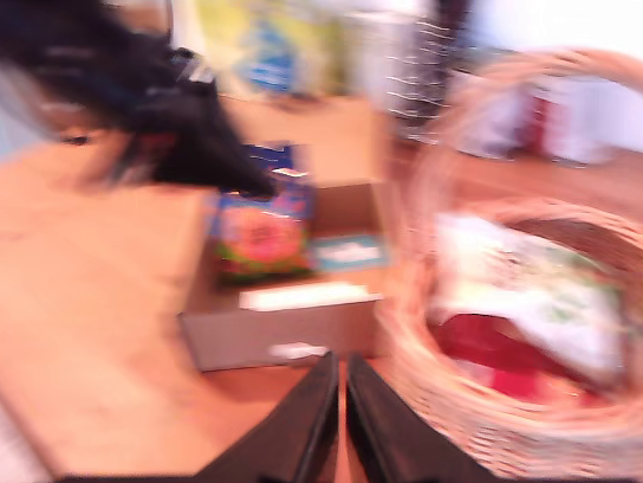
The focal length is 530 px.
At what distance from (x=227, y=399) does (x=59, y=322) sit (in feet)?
0.702

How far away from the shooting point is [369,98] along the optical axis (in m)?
0.790

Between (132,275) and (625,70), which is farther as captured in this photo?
(132,275)

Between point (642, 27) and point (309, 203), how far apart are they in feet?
1.503

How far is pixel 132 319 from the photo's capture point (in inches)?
20.75

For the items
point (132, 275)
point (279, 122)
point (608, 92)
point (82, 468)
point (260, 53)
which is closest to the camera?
point (82, 468)

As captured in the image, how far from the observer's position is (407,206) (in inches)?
25.60

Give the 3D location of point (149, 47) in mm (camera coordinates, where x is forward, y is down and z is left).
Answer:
(303, -107, 95)

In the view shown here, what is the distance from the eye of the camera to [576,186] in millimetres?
651

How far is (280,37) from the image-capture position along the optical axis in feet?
2.777

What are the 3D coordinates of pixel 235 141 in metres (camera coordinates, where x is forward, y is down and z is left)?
(0.327, -0.060, 0.052)

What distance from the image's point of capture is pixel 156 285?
0.567m

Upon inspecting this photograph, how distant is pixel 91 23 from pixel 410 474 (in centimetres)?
28.6

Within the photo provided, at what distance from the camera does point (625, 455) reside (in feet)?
0.833

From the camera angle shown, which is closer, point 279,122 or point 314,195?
point 314,195

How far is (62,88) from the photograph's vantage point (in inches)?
11.40
